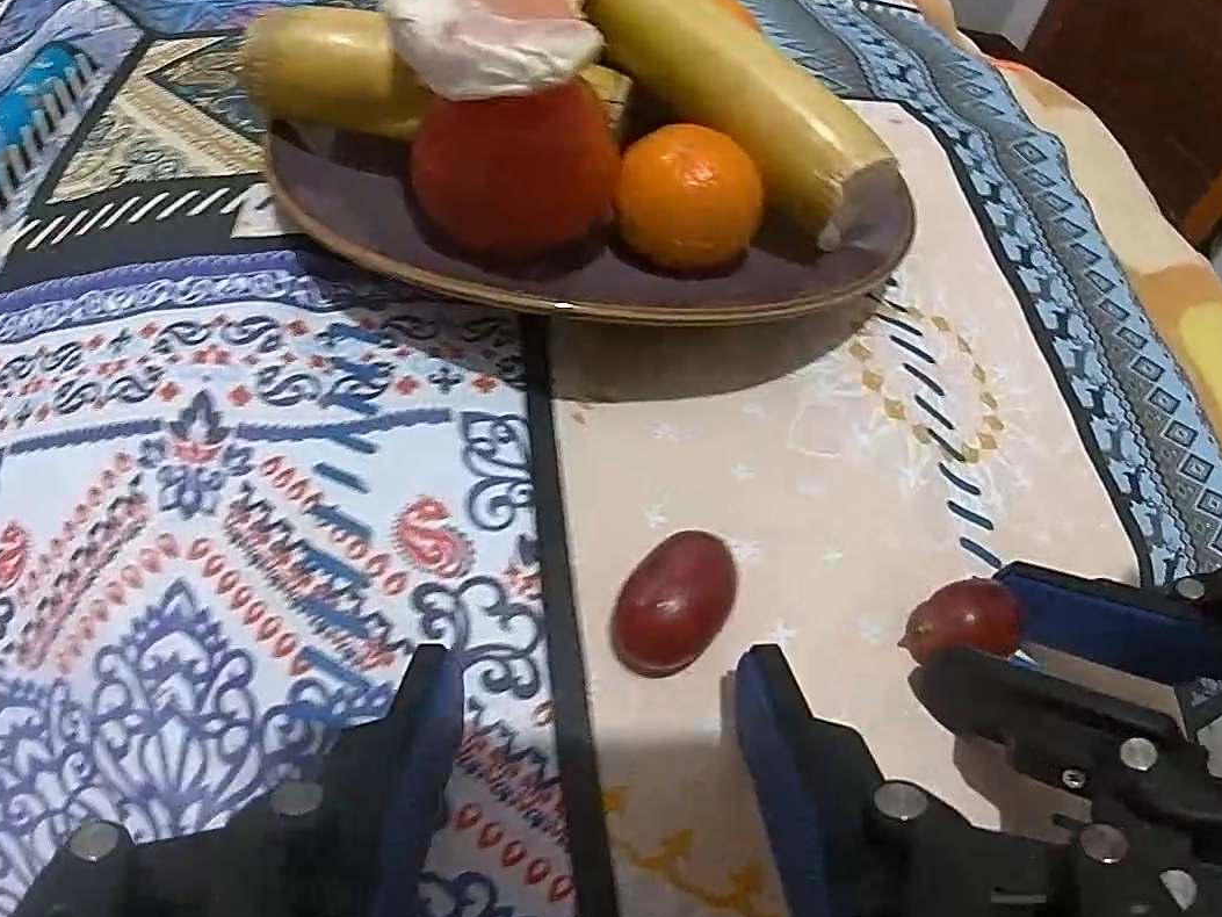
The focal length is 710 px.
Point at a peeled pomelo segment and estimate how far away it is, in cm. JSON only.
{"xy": [482, 13], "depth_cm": 11.3}
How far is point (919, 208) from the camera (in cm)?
22.5
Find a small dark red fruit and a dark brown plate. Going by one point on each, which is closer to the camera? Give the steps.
Small dark red fruit: pixel (674, 600), depth ≈ 12.6 cm
Dark brown plate: pixel (340, 186), depth ≈ 16.6 cm
Comparison: 12.6 < 16.6
Closer to the camera: small dark red fruit
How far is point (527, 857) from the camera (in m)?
0.113
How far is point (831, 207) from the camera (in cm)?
15.9
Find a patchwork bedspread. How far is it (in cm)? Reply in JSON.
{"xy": [210, 469], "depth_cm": 13.8}
